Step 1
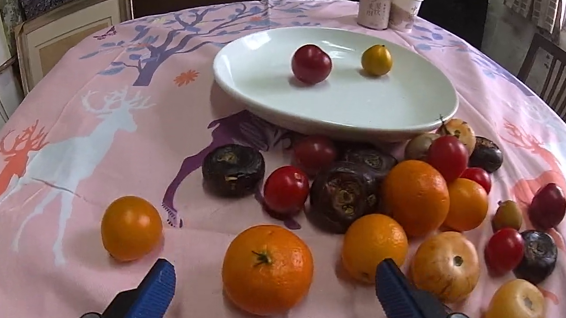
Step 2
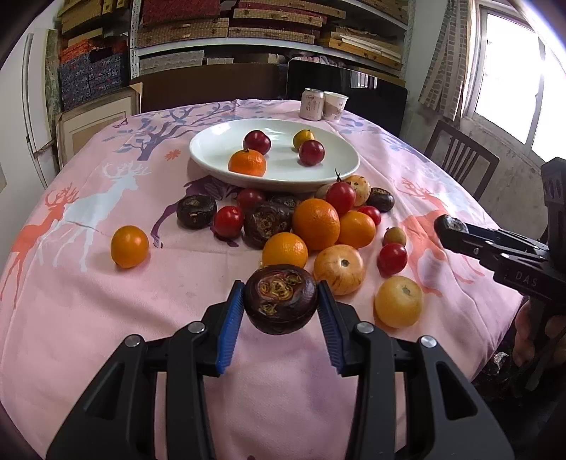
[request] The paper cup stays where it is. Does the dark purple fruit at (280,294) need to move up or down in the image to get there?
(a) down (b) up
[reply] (b)
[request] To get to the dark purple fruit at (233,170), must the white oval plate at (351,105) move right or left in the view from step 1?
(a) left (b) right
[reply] (a)
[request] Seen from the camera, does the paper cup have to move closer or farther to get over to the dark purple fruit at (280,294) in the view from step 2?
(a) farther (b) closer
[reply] (b)
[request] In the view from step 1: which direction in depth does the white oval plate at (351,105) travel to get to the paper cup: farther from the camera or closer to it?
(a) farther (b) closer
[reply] (a)
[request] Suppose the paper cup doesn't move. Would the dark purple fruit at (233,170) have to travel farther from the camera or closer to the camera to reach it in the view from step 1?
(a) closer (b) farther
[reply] (b)
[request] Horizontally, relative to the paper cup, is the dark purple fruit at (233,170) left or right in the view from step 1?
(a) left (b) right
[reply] (a)
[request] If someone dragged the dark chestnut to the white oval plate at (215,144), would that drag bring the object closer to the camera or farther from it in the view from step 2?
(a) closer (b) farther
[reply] (b)
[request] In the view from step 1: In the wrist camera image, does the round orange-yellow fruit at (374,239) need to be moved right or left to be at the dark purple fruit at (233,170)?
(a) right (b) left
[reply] (b)
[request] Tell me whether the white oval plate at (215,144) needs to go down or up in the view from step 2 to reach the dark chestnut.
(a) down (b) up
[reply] (a)
